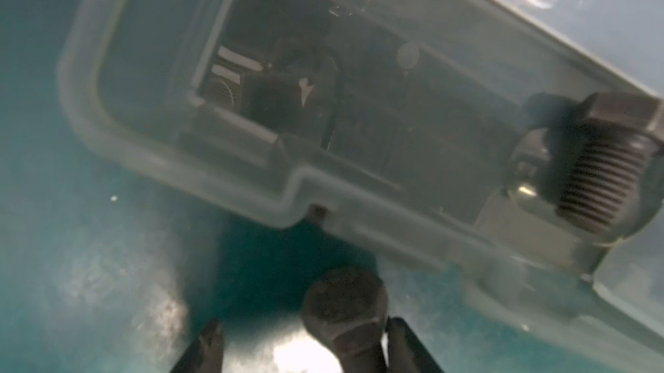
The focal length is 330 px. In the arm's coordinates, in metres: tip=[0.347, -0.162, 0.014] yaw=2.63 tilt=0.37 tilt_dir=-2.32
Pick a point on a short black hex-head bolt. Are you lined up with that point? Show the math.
Short black hex-head bolt: at (345, 304)
Where the gripper would land: (297, 327)
Error right in the picture: about 0.012 m
Error up in the picture: about 0.014 m
Picture right, in the arm's axes = (cos(yaw), sin(yaw)) = (cos(2.63), sin(2.63)) = (-0.872, 0.490)
Picture up, in the arm's axes = (-sin(yaw), cos(yaw)) = (-0.490, -0.872)
Move = error right * picture right + error up * picture up = 0.012 * (-0.872, 0.490) + 0.014 * (-0.490, -0.872) = (-0.017, -0.006) m
New position = tip + move = (0.347, -0.162) + (-0.017, -0.006) = (0.330, -0.168) m
Length of the move = sqrt((-0.017)^2 + (-0.006)^2) = 0.018 m
Lined up (within 0.02 m)? 0.018 < 0.02, so yes
